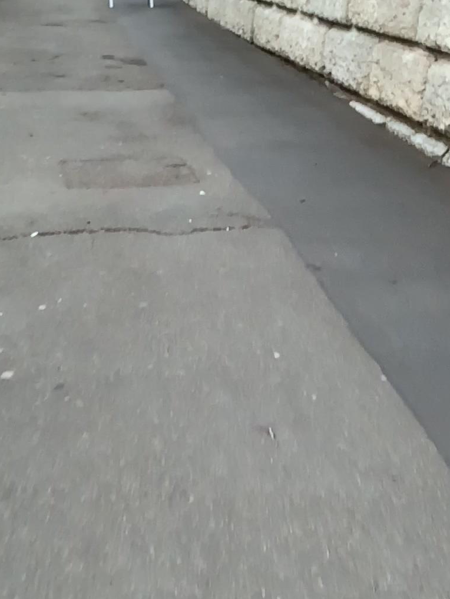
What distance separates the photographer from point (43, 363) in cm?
312

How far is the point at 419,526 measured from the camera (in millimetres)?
2347

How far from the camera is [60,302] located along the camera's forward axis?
11.7 feet

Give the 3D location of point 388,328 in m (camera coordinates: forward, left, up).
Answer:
(3.41, -0.59, -0.10)

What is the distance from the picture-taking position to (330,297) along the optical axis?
3.66m

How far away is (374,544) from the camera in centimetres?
229

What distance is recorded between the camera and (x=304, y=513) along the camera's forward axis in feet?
7.86

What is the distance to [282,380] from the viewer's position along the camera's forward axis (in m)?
3.05

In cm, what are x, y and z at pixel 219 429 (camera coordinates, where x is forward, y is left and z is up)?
(277, 1, -38)

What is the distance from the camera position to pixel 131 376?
3.06 meters

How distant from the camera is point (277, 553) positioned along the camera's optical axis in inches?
88.8

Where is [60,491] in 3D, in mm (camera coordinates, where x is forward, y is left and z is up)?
(2475, 423, -496)
